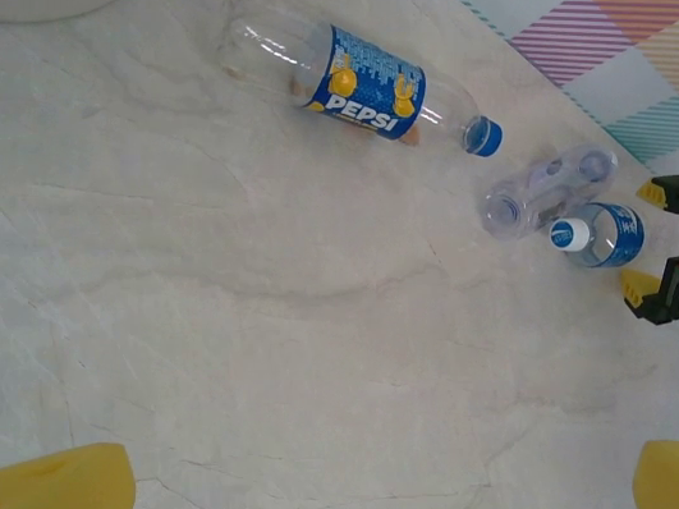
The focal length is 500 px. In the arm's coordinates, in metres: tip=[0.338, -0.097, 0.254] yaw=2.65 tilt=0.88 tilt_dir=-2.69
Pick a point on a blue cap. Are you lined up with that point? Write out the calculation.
Blue cap: at (483, 136)
Spot straight below the gripper: (137, 418)
Error right in the image: about 0.233 m
Error up in the image: about 0.218 m
Image right, in the arm's axes = (cos(yaw), sin(yaw)) = (cos(2.65), sin(2.65)) = (-0.882, 0.472)
Image up, in the arm's axes = (-sin(yaw), cos(yaw)) = (-0.472, -0.882)
Move = error right * image right + error up * image up = 0.233 * (-0.882, 0.472) + 0.218 * (-0.472, -0.882) = (-0.308, -0.082) m
Target = tip + move = (0.338, -0.097) + (-0.308, -0.082) = (0.030, -0.179) m
Distance to move = sqrt((-0.308)^2 + (-0.082)^2) = 0.319 m
Lined up (within 0.02 m)? 0.319 >= 0.02, so no
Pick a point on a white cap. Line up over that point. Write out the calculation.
White cap: at (569, 232)
Spot straight below the gripper: (137, 418)
Error right in the image: about 0.341 m
Error up in the image: about 0.155 m
Image right, in the arm's axes = (cos(yaw), sin(yaw)) = (cos(2.65), sin(2.65)) = (-0.882, 0.472)
Image up, in the arm's axes = (-sin(yaw), cos(yaw)) = (-0.472, -0.882)
Move = error right * image right + error up * image up = 0.341 * (-0.882, 0.472) + 0.155 * (-0.472, -0.882) = (-0.374, 0.024) m
Target = tip + move = (0.338, -0.097) + (-0.374, 0.024) = (-0.036, -0.073) m
Distance to move = sqrt((-0.374)^2 + 0.024^2) = 0.375 m
Lined up already (within 0.02 m)? 0.375 >= 0.02, so no
